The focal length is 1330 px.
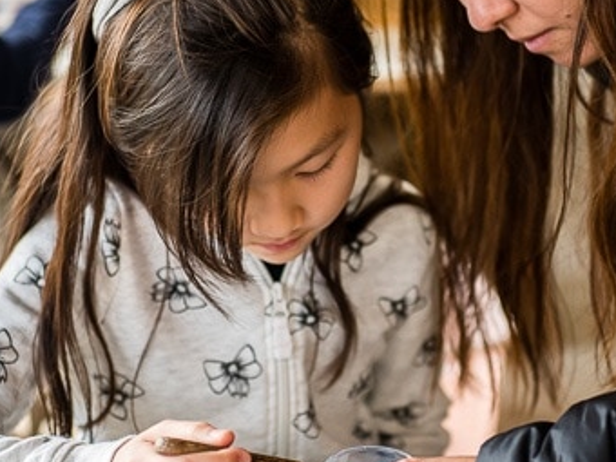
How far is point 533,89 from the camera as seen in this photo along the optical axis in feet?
4.79

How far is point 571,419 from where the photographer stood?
0.96 m

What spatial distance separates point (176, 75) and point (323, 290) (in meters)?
0.34

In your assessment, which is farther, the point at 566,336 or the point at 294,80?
the point at 566,336

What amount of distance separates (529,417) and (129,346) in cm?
57

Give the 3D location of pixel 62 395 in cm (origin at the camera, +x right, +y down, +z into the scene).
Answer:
(-24, 16, 131)

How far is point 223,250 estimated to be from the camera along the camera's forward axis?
1.23m

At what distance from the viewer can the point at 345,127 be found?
1.24 metres

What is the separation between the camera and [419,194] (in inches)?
59.6

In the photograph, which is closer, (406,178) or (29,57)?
(406,178)

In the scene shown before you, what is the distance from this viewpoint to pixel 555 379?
5.44ft

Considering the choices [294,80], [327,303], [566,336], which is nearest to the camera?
[294,80]

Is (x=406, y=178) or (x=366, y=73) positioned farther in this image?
(x=406, y=178)

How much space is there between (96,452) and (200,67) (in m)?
0.34

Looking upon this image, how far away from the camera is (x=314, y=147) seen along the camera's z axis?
3.96ft

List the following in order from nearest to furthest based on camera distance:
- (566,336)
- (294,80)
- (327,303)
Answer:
(294,80) → (327,303) → (566,336)

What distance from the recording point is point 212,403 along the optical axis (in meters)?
1.40

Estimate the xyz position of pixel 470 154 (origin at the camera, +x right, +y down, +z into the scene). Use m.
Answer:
(0.18, -0.08, 1.49)

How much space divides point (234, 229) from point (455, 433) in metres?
0.70

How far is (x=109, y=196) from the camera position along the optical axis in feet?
4.48

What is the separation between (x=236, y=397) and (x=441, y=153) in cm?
36

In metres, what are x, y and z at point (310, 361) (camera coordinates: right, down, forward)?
(0.00, 0.14, 1.41)

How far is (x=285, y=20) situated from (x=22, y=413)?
0.48m
